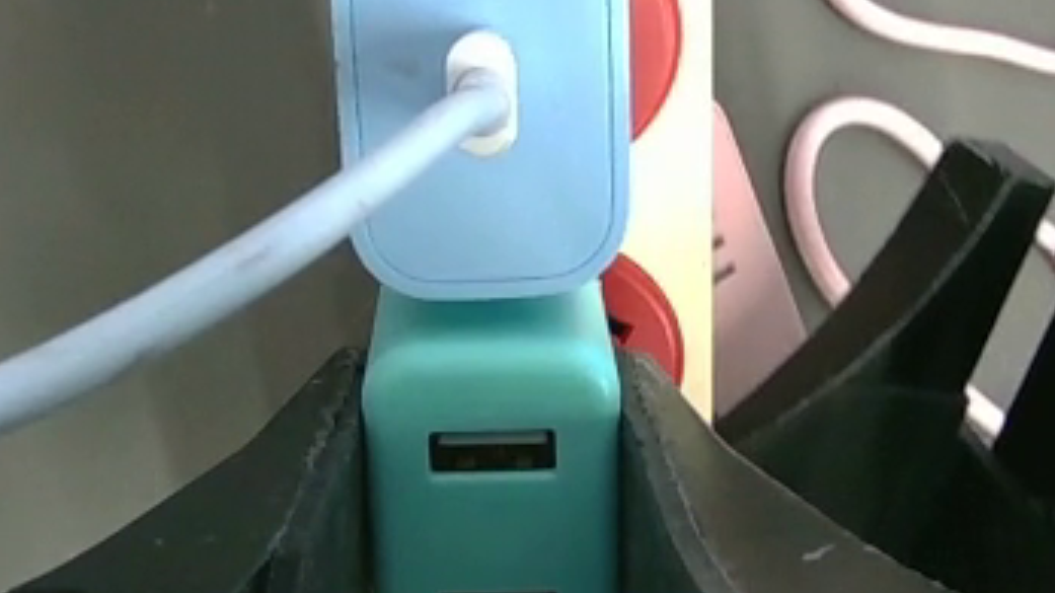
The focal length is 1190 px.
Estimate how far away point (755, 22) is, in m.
0.300
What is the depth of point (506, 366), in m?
0.116
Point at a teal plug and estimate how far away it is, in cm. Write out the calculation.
Location: (487, 393)
Edges: (372, 489), (615, 489)
Apparent span = 615 − 372 = 243 px
Physical span ≈ 2.4 cm
Depth = focal length × physical span / apparent span = 1190 × 2.4 / 243 = 11.8 cm
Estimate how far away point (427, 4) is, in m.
0.111
